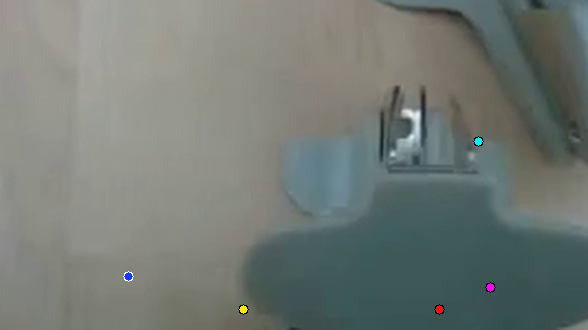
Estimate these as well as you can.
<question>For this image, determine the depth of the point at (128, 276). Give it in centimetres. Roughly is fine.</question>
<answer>11 cm</answer>
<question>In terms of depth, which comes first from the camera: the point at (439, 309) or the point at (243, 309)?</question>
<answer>the point at (439, 309)</answer>
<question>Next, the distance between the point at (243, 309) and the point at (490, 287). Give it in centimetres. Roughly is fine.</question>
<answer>5 cm</answer>
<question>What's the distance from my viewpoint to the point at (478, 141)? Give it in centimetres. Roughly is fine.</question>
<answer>12 cm</answer>
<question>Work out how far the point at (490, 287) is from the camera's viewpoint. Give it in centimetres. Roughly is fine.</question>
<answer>8 cm</answer>
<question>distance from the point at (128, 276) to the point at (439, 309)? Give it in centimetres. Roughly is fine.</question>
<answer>5 cm</answer>
